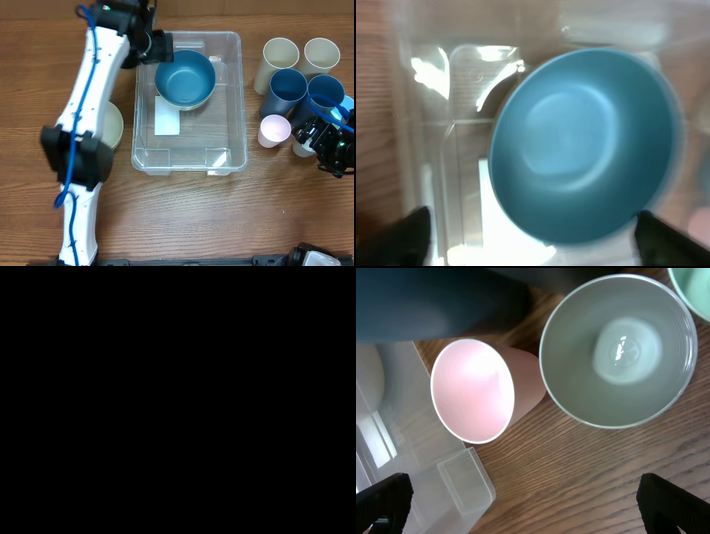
* **vertical TCP jog to the pale cup @ (619, 350) in wrist frame:** up 28 mm
* **the pale cup @ (619, 350) sideways distance from gripper:** right 78 mm
* **the pink cup @ (475, 390) distance from fingertips:** 130 mm
* **remaining TCP advance to the pale cup @ (619, 350):** 120 mm
